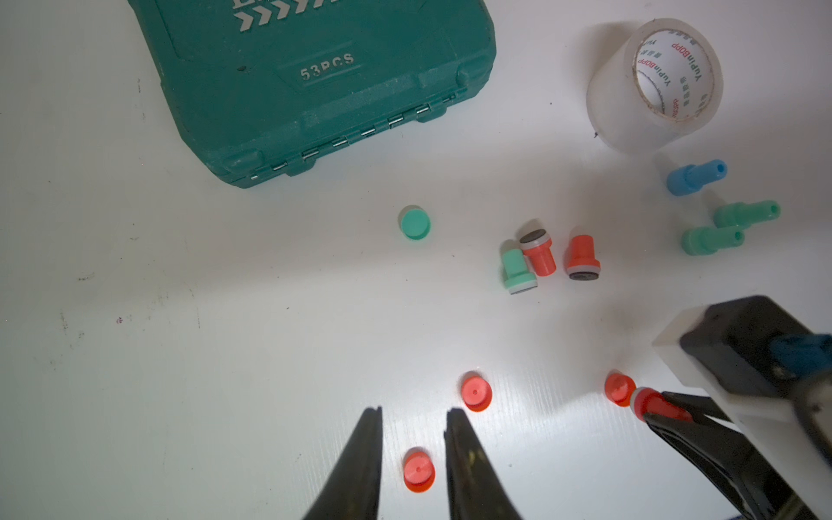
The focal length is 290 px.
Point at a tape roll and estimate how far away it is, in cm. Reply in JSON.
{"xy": [634, 96], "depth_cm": 24.6}
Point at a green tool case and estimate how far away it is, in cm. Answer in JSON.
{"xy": [290, 78], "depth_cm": 20.5}
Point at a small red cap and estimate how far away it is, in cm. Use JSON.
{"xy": [475, 387], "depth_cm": 25.3}
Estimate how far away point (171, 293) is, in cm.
23.4
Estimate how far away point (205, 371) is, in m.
0.23
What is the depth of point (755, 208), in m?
0.27
